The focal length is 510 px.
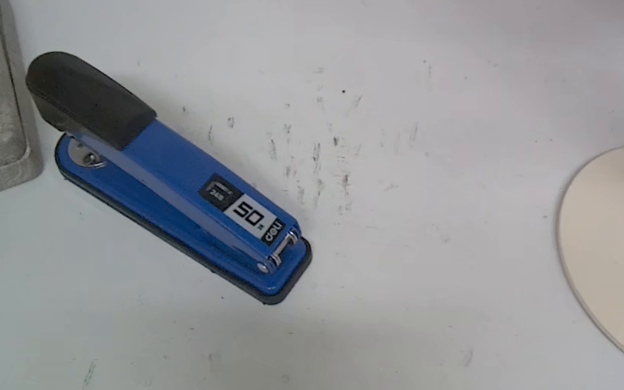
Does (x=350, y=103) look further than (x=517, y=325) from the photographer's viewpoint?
Yes

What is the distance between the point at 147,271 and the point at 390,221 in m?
0.125

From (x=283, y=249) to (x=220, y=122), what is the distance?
0.099 meters

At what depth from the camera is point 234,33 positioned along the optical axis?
356 millimetres

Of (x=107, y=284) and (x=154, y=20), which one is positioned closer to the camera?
(x=107, y=284)

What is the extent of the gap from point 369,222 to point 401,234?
1.8 cm

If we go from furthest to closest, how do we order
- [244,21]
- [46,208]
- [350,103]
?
[244,21], [350,103], [46,208]

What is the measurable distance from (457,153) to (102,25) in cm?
24.8

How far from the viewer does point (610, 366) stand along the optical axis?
216 mm

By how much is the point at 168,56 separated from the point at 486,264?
0.233m

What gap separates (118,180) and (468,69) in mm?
220

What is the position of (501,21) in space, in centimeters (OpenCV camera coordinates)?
(13.2, -11.0, 35.7)

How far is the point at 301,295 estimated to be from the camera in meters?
0.245

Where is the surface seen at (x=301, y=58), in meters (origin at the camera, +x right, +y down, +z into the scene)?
(-0.005, -0.080, 0.340)

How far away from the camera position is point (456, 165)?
0.286 meters

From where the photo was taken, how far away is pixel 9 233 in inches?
10.65

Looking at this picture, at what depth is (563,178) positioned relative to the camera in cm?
27.9

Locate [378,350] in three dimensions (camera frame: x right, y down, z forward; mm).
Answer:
(31, 68, 227)

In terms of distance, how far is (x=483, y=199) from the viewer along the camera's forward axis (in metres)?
0.273

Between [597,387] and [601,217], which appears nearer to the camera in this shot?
[597,387]

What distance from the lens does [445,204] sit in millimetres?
272

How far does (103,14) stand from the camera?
369 mm

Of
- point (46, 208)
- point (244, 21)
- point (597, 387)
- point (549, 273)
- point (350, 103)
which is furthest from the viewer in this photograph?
point (244, 21)
